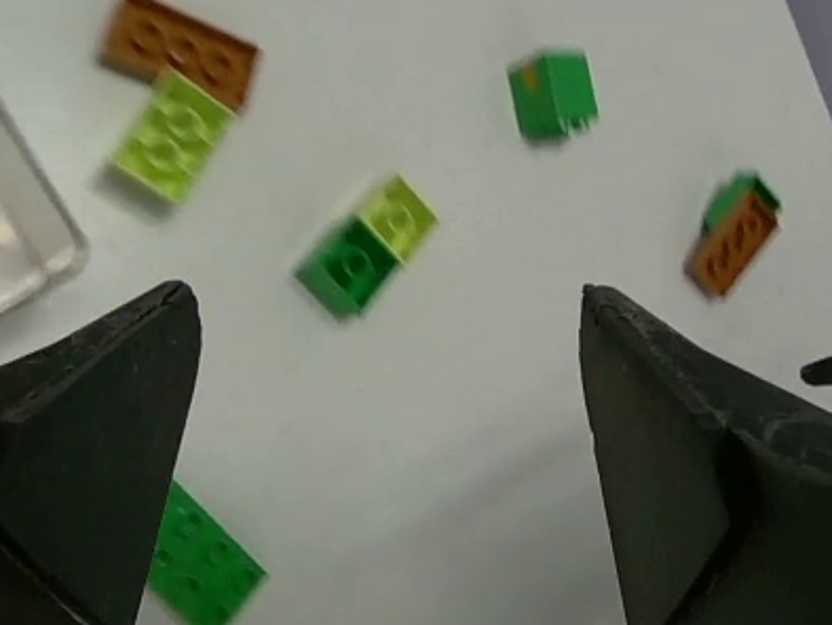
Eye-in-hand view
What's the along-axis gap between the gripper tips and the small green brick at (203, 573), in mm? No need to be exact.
9
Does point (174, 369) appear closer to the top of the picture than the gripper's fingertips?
no
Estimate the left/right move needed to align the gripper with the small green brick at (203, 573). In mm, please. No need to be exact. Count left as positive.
+75
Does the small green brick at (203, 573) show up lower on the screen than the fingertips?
yes
